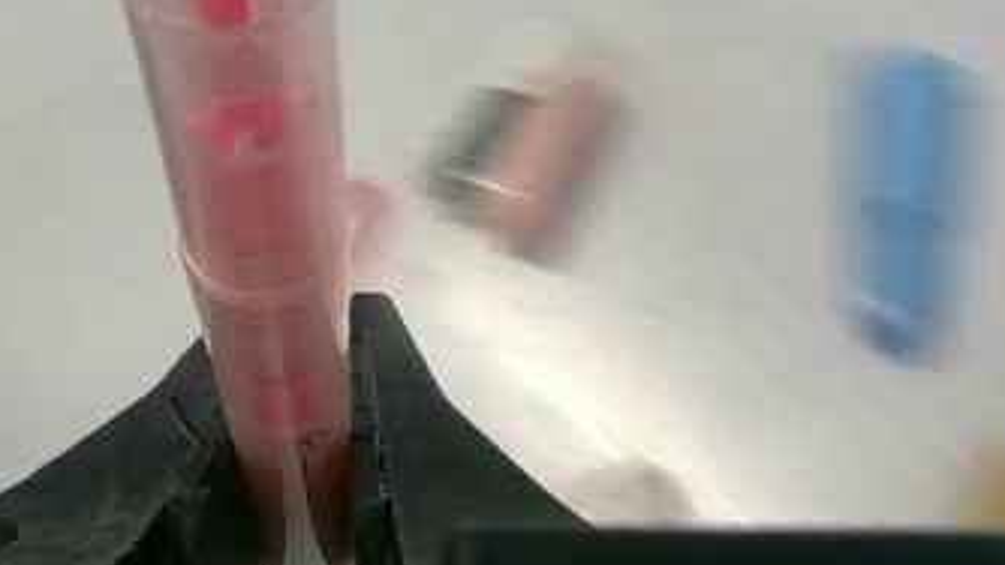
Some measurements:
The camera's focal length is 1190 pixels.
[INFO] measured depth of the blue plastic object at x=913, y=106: 33.3 cm
